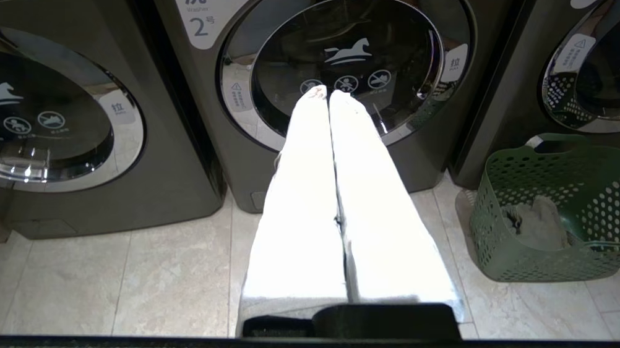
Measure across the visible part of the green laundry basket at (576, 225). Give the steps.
True size ≈ 40.0 cm
Edge pixels: (576, 135), (576, 280)
Size in pixels = 280 - 135 = 145 px
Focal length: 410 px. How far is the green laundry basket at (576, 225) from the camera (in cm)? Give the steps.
Distance from the camera = focal length * true size / size in pixels = 410 * 40.0 / 145 = 113.1 cm
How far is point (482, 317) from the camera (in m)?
1.112
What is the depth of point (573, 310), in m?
1.107
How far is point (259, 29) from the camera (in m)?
0.768
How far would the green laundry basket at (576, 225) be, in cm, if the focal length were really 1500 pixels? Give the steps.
Distance from the camera = focal length * true size / size in pixels = 1500 * 40.0 / 145 = 413.8 cm
